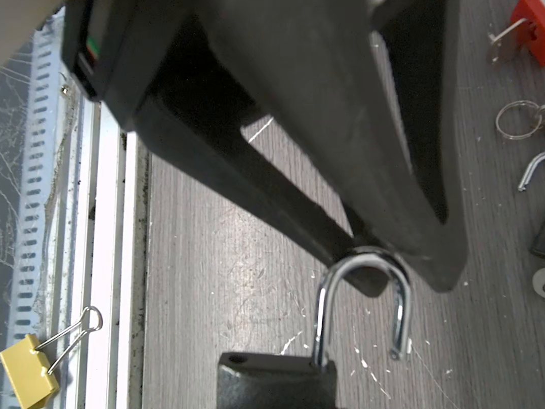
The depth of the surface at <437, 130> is 86 mm.
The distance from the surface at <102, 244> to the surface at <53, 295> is 61 mm.
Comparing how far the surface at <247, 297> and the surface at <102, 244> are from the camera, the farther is the surface at <102, 244>.
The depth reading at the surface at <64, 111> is 329 mm.
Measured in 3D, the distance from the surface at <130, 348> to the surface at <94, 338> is 34 mm.
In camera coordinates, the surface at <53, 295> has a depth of 290 mm.
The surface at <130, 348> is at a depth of 263 mm.
